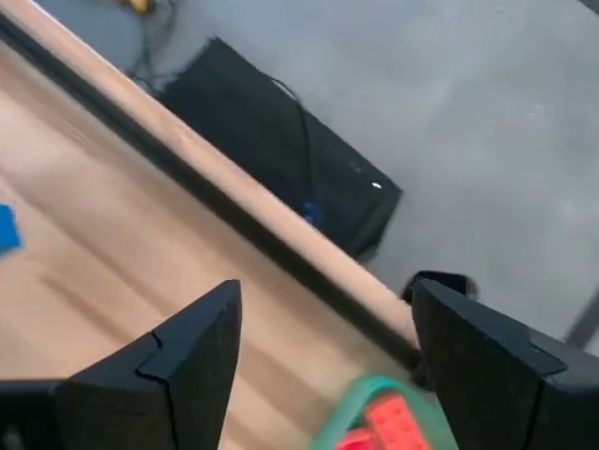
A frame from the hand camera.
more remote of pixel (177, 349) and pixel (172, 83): Pixel (172, 83)
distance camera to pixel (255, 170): 721 millimetres
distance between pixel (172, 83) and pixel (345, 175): 355 millimetres
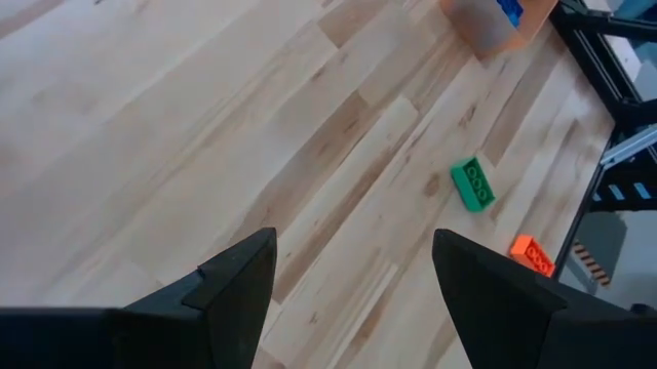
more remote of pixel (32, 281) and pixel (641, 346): Pixel (32, 281)
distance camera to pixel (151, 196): 284 millimetres
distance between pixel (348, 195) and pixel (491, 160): 237 millimetres
